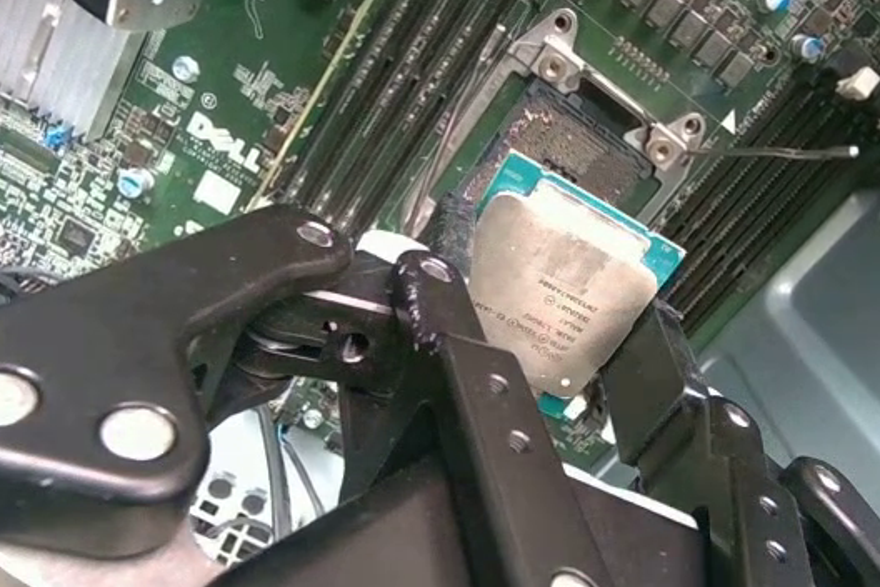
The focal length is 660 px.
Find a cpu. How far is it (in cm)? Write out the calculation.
Pixel: (569, 296)
Opposite edges: (474, 243), (626, 337)
Apparent size = √((626 − 474)² + (337 − 243)²) = 179 px
Real size ≈ 4.0 cm
Depth = focal length × real size / apparent size = 660 × 4.0 / 179 = 14.7 cm
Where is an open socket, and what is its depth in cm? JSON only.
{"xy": [569, 120], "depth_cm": 22.4}
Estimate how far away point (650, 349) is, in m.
0.14
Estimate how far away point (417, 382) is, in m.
0.09
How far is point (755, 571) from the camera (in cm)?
7.9
